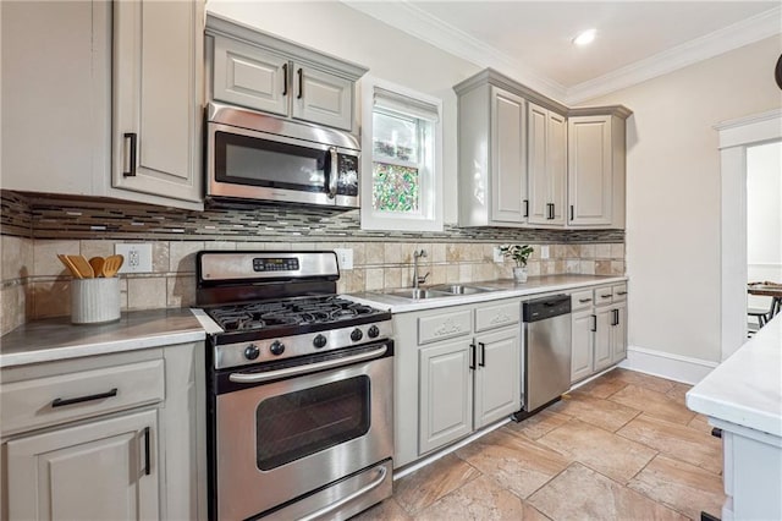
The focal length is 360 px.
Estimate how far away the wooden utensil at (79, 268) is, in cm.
136.4
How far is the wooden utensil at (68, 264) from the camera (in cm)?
133.0
